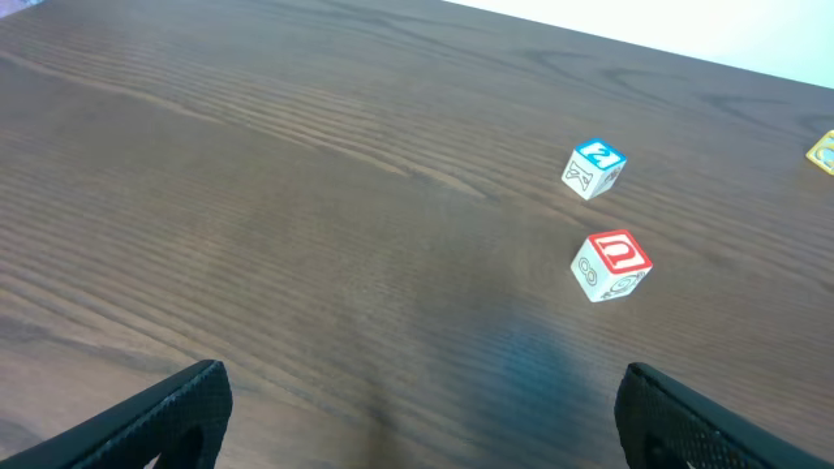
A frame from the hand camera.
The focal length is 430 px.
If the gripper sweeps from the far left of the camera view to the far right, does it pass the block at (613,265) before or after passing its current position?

after

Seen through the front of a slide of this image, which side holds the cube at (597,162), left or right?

right

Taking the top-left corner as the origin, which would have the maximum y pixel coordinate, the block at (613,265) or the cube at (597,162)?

the block

